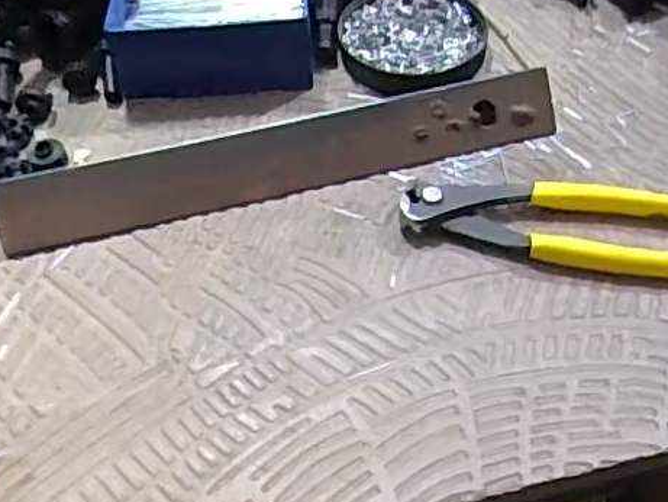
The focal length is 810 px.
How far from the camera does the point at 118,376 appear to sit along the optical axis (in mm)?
350

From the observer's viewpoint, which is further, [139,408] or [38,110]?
[38,110]

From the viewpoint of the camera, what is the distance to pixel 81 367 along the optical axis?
1.163 ft

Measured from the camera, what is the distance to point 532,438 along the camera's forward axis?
322 millimetres

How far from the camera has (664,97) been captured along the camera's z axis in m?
0.444

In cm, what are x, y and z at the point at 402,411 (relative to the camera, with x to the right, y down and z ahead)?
(2.8, 6.6, 33.3)

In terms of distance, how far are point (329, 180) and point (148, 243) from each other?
96 millimetres

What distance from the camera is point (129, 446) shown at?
331 millimetres

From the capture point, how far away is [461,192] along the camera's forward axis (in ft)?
1.278

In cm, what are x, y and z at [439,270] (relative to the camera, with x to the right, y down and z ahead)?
(4.9, 0.9, 37.8)

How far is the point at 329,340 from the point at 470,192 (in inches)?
3.99

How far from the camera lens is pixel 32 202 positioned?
396 mm

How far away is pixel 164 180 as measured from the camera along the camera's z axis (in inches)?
15.97

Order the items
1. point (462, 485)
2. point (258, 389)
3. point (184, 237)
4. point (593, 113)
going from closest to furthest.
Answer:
point (462, 485) → point (258, 389) → point (184, 237) → point (593, 113)

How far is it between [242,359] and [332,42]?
21.2cm

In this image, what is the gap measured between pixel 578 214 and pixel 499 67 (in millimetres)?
122

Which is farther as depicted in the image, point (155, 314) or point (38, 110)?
point (38, 110)

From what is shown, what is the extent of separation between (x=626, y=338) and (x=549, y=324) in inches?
1.29

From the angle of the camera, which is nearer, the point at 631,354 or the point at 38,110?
the point at 631,354

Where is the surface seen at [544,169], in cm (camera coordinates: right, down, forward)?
(10.8, -4.2, 41.5)

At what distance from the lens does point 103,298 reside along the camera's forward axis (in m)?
0.377

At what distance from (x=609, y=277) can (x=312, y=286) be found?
0.136 m

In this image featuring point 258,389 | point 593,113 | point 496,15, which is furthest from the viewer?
point 496,15
